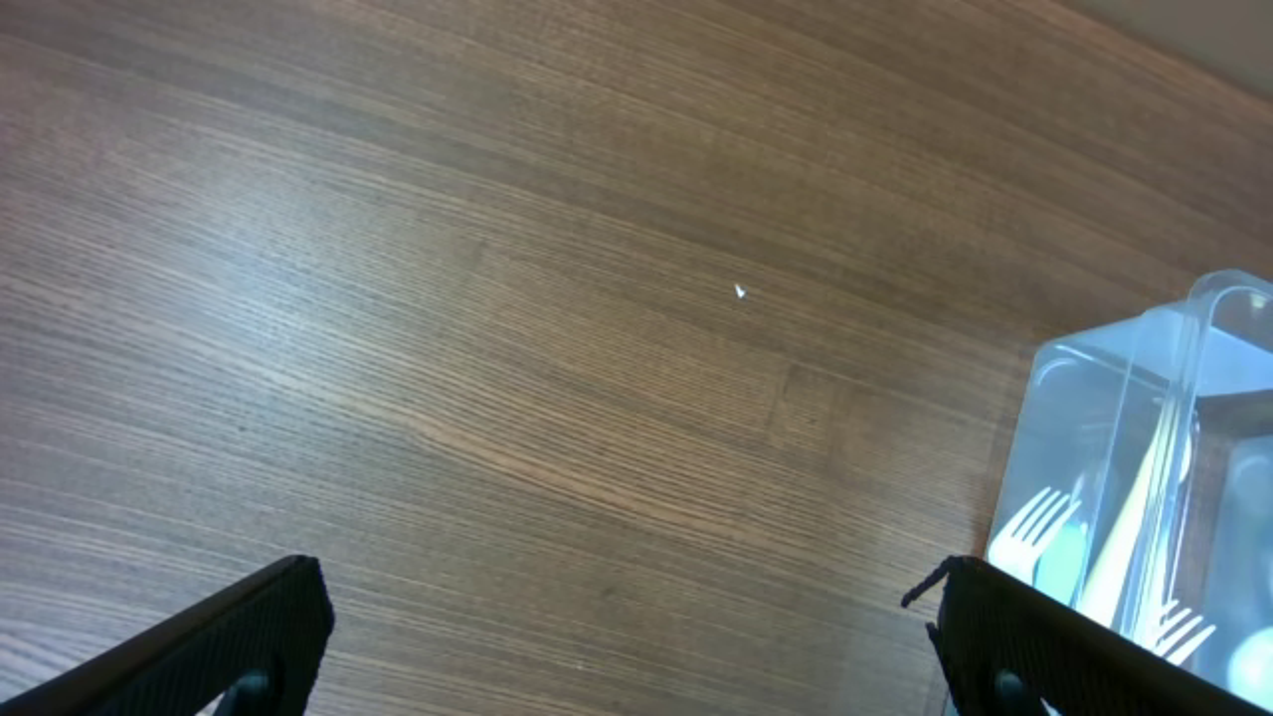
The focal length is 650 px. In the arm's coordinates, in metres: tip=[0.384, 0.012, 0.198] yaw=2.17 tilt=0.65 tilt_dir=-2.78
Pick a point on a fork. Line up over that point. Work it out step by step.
Fork: at (1019, 545)
Spot straight below the gripper: (555, 507)
Error right in the image ≈ 0.241 m
Error up in the image ≈ -0.020 m
Image right, in the arm's axes = (cos(yaw), sin(yaw)) = (cos(2.17), sin(2.17)) = (-0.564, 0.826)
Image up, in the arm's axes = (-sin(yaw), cos(yaw)) = (-0.826, -0.564)
Move = error right × image right + error up × image up = 0.241 × (-0.564, 0.826) + (-0.020) × (-0.826, -0.564) = (-0.119, 0.210) m
Target = tip + move = (0.384, 0.012) + (-0.119, 0.210) = (0.265, 0.222) m
Length of the move = √((-0.119)² + 0.210²) = 0.241 m
Lined up before the move (within 0.02 m)? 0.241 ≥ 0.02, so no
